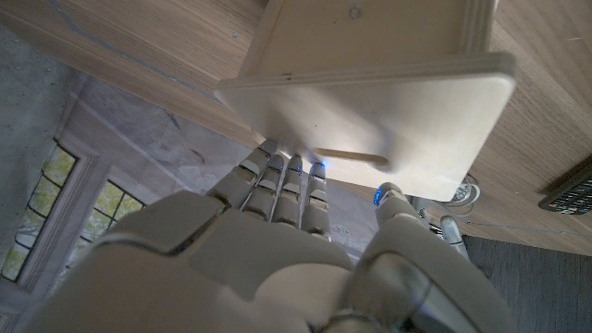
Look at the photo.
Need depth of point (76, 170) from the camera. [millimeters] 605 millimeters
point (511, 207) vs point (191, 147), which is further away point (191, 147)
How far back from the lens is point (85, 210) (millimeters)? 603 millimeters
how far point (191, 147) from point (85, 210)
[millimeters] 331 millimeters
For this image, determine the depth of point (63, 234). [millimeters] 585 millimeters
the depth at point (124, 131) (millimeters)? 648 millimeters
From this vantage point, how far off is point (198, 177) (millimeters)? 688 millimeters
